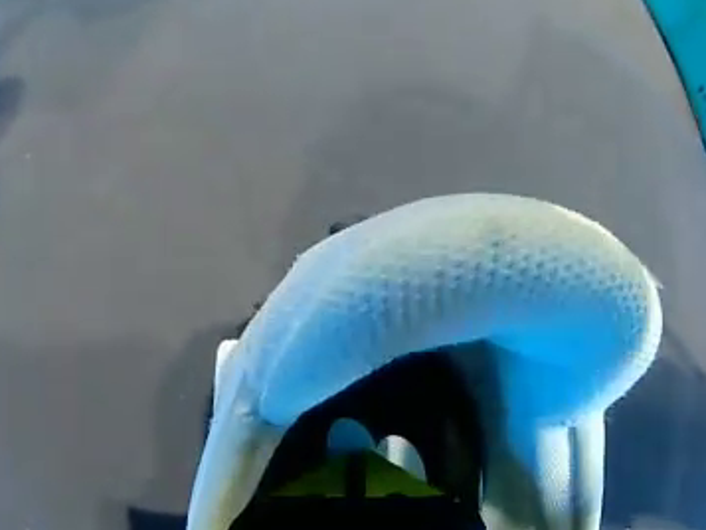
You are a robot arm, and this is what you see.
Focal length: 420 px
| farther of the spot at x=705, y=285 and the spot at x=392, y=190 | spot at x=705, y=285 |
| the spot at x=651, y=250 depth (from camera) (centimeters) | 19.4 |
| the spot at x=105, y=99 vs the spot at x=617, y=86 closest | spot at x=105, y=99 |
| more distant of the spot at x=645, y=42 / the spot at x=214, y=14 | spot at x=645, y=42 |
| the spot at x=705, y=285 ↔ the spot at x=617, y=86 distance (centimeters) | 15.3 |
